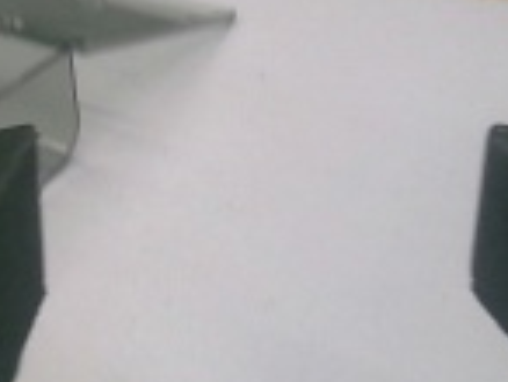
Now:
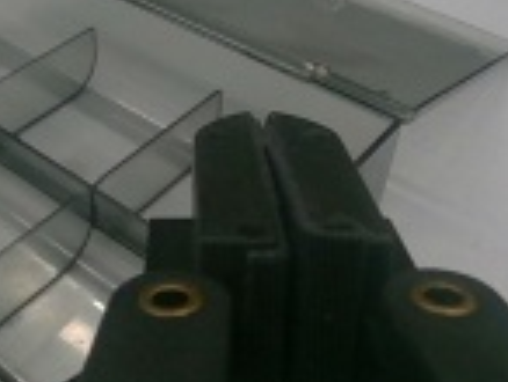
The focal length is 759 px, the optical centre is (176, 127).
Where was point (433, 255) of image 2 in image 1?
[124, 164]
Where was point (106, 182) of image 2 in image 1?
out of view
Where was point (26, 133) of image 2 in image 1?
out of view
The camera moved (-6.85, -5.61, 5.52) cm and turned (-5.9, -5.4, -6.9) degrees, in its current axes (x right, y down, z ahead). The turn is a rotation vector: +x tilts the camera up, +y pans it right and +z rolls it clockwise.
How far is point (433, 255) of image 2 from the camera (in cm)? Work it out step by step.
Same point in image 1: (124, 164)
Lens distortion: small
Without the rotation = (124, 164) rotated by (5.9, 5.4, 6.9) degrees = (196, 84)
Disparity in x = 196 − 433 = -237 px
Pixels from centre = 196 − 176 = 20 px
Depth = (focal length × move right − pixels from centre × move ahead) / disparity = (759 × (-6.85) − 20 × 5.52) / (-237) = (-5199.15 − 110.4) / (-237) = -5309.55 / (-237) = 22.4 cm
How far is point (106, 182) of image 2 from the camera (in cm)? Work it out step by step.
Same point in image 1: out of view, so can't triangulate
Depth by eye ≈ 21.8 cm
